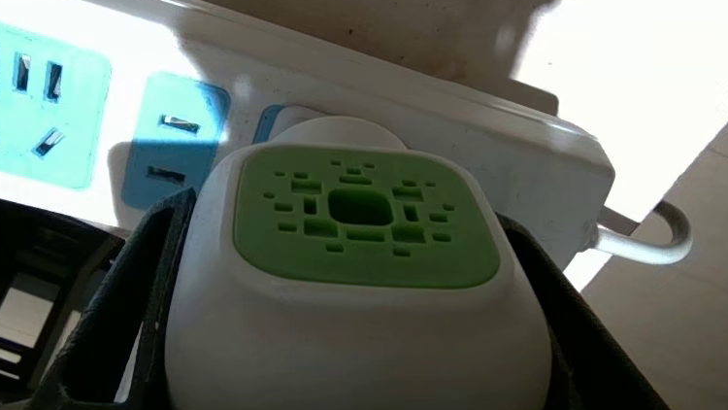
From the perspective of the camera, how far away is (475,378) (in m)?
0.078

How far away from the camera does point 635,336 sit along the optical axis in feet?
3.984

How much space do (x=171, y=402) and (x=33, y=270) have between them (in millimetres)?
806

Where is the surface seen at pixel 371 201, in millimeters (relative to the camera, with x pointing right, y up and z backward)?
(1, 0, -93)

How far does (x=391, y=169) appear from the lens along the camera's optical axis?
9.9 centimetres

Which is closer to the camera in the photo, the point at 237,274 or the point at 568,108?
the point at 237,274

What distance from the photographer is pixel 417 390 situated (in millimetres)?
76

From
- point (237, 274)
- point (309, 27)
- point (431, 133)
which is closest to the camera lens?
point (237, 274)

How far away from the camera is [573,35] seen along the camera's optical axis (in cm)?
19.5

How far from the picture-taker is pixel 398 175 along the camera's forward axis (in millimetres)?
98

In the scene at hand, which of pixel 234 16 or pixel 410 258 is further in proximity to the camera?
pixel 234 16

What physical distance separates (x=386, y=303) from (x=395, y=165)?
0.029 metres

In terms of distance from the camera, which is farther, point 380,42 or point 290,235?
point 380,42

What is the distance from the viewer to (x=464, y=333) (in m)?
0.078

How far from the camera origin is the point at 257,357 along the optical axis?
7.3 cm

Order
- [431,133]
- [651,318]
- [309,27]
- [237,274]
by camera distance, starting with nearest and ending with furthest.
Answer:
[237,274] → [431,133] → [309,27] → [651,318]

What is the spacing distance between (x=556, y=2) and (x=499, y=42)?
0.060 ft

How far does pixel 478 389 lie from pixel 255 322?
0.028 meters

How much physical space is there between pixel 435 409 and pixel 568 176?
9.4cm

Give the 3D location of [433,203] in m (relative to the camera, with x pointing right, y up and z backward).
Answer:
(0.010, 0.000, -0.094)

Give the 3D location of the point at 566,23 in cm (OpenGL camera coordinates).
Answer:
(5.7, 5.2, -19.3)

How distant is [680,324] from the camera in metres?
1.203

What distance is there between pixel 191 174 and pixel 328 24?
63 millimetres
